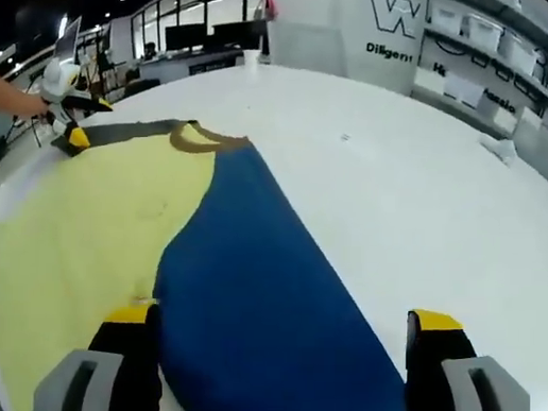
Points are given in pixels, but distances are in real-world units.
the spot at (315, 370) to the spot at (123, 104) straight line ... 75.6 cm
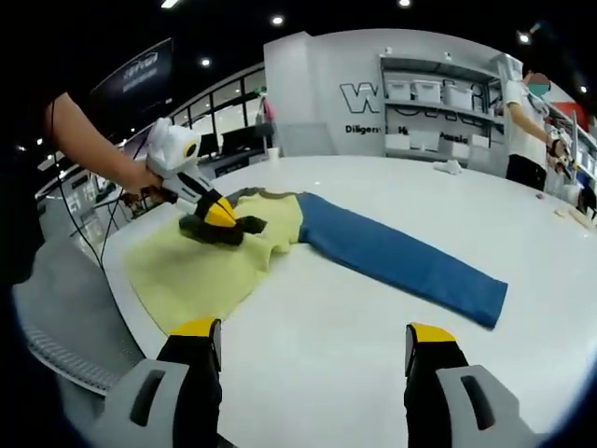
the spot at (338, 270) to the spot at (356, 130) straight line ... 268.1 cm
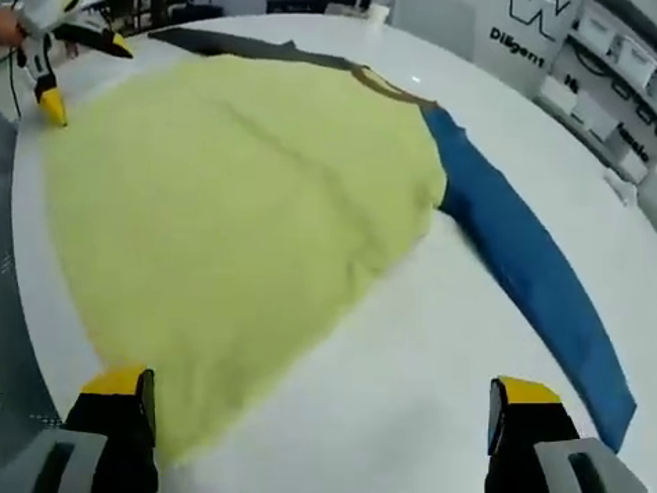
the spot at (78, 184) to the spot at (226, 198) straight line ... 12.5 cm
